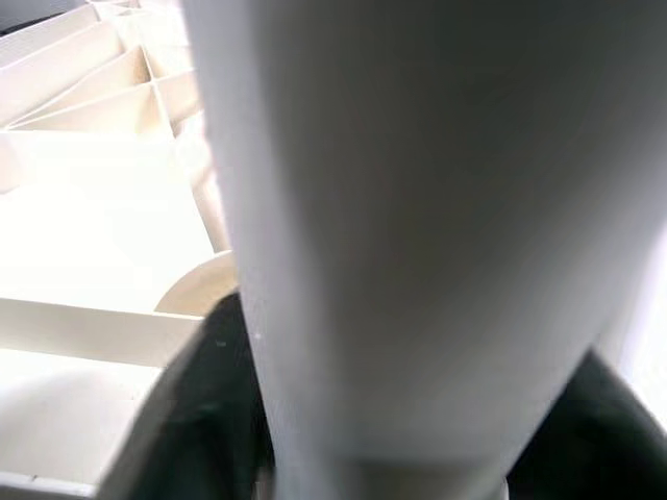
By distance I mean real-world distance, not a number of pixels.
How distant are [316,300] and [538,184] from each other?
0.103ft

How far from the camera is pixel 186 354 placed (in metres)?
0.062

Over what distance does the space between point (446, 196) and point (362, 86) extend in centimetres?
1.6

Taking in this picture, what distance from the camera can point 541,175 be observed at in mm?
50

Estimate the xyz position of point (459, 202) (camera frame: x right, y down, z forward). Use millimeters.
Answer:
(15, -5, 49)

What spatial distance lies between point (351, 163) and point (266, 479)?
4.8 centimetres

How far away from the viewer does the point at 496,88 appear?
0.044 meters

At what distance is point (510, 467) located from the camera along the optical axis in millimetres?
63

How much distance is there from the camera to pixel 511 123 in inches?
1.82

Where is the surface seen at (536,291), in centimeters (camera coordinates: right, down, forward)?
(2.8, 0.6, 5.8)

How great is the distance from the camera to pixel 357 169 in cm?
4.9

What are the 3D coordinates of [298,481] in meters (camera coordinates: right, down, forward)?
(-0.005, 0.035, 0.062)

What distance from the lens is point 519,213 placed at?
0.051 m

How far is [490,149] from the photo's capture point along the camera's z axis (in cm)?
4.7

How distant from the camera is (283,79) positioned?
1.91 inches

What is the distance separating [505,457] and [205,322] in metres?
0.050

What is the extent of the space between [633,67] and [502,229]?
0.024 m
